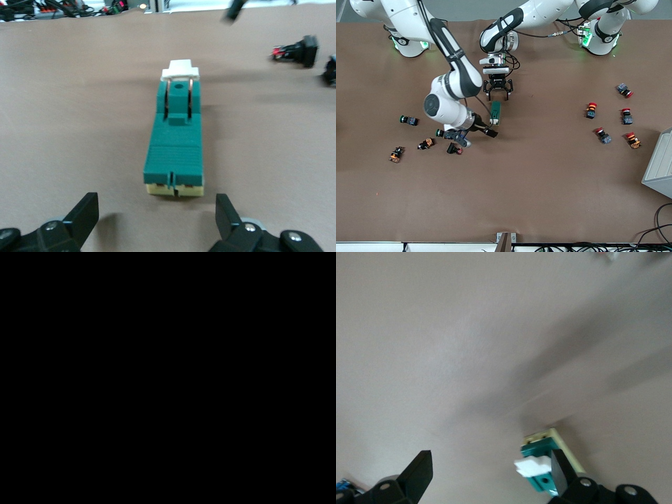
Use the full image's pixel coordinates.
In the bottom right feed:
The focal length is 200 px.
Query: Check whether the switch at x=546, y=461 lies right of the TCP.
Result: Yes.
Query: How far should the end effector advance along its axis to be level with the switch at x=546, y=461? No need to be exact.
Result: 0.05 m.
